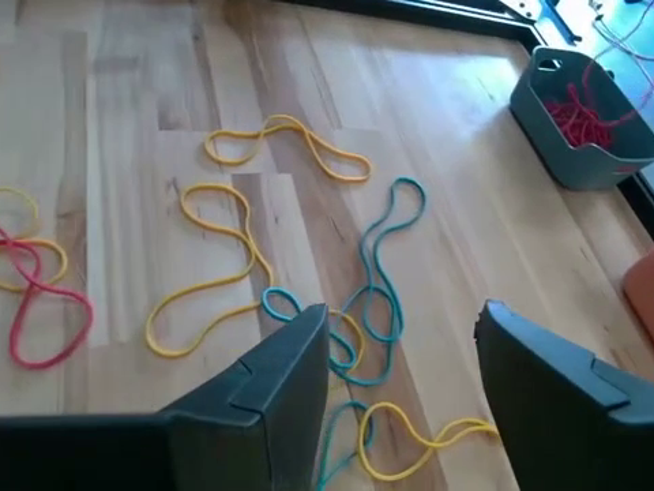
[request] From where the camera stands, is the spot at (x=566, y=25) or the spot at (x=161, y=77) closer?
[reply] The spot at (x=161, y=77)
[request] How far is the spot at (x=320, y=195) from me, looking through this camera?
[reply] 33.1 centimetres
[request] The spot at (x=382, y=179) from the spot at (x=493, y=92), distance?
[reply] 21.9 centimetres
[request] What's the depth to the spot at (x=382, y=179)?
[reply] 35.7 centimetres
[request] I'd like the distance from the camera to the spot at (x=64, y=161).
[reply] 28.8 centimetres
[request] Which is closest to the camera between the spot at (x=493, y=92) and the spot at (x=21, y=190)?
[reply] The spot at (x=21, y=190)
